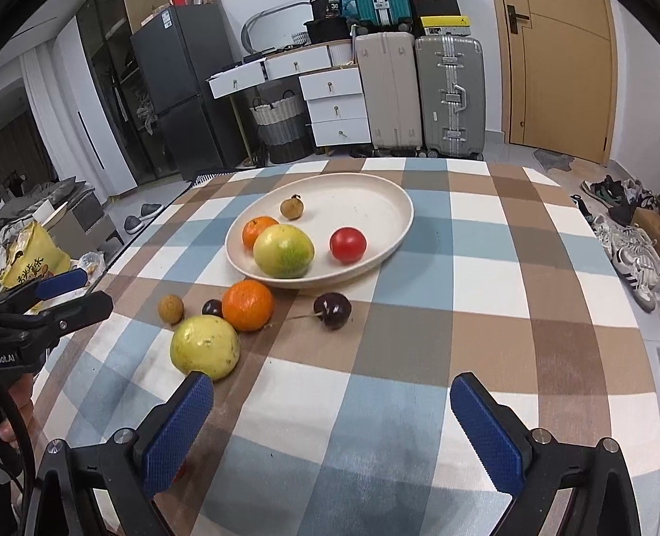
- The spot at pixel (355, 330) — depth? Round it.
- Approximately 23 centimeters.
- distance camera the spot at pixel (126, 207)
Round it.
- 247 centimeters from the camera.
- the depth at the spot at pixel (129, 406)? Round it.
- Approximately 21 centimeters.
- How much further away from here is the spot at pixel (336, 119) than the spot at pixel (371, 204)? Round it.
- Around 135 centimeters deeper.
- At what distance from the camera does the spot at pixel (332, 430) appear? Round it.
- Looks like 17 centimeters.
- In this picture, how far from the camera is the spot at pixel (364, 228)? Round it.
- 33 centimeters from the camera.
